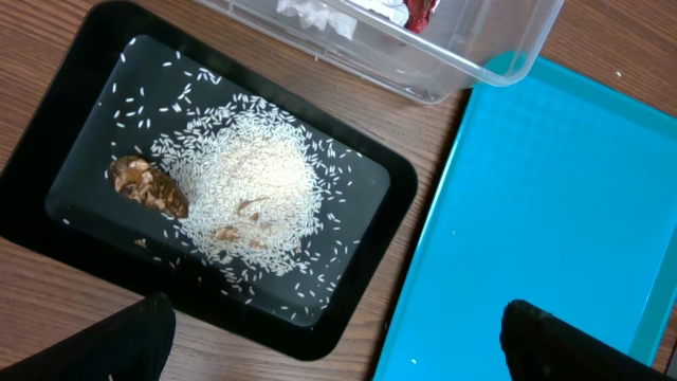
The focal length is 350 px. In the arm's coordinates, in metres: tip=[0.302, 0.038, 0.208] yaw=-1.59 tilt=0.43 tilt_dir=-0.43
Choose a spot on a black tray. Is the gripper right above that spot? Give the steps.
Black tray: at (53, 179)
Spot straight below the gripper: (295, 214)
Error right in the picture ~ -0.189 m
Error up in the picture ~ 0.029 m
Picture right, in the arm's axes = (cos(yaw), sin(yaw)) = (cos(-1.59), sin(-1.59)) = (-0.019, -1.000)
Picture up, in the arm's axes = (-sin(yaw), cos(yaw)) = (1.000, -0.019)
Move = error right * picture right + error up * picture up = -0.189 * (-0.019, -1.000) + 0.029 * (1.000, -0.019) = (0.033, 0.188) m
Goal = tip + move = (0.302, 0.038) + (0.033, 0.188) = (0.335, 0.226) m
Length of the move = sqrt(0.033**2 + 0.188**2) = 0.191 m
Lined up (within 0.02 m)? 0.191 >= 0.02, so no
